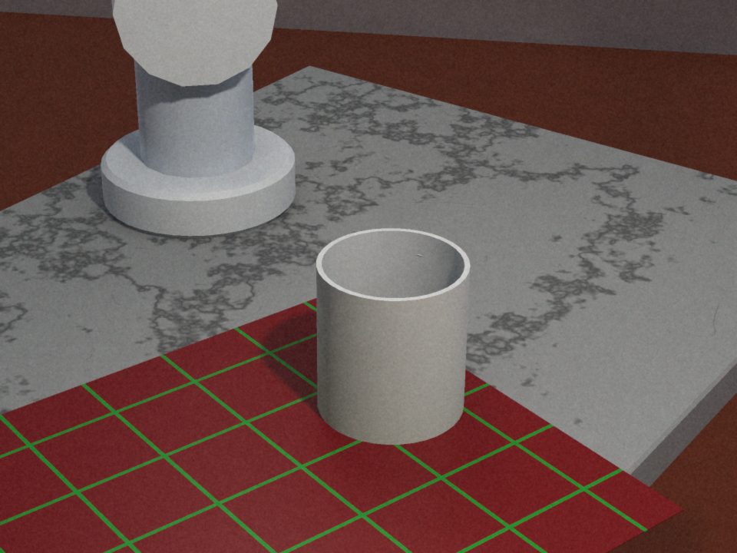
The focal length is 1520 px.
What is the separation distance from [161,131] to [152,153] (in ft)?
0.07

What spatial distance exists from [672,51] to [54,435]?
11.124 ft

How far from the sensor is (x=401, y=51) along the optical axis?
4.00 meters

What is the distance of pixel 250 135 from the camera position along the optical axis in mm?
1088

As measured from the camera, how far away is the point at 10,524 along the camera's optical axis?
2.563 ft

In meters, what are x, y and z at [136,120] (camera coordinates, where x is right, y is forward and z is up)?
(-0.548, 3.582, 0.368)

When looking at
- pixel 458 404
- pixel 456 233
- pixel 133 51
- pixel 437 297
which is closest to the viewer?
pixel 437 297

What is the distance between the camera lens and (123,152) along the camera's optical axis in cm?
110.9

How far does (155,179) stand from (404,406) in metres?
0.32

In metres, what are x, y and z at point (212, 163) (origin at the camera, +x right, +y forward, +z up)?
(-0.110, 1.069, 0.080)

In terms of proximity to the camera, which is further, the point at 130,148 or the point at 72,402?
the point at 130,148

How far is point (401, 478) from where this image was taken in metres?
0.82

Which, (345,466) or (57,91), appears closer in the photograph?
(345,466)

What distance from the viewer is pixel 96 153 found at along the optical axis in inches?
134.37

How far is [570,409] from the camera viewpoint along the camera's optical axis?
2.887 ft

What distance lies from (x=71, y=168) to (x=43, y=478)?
2.59m

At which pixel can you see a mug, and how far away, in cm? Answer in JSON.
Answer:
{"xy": [391, 342], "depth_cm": 81.5}

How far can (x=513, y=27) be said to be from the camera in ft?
13.31
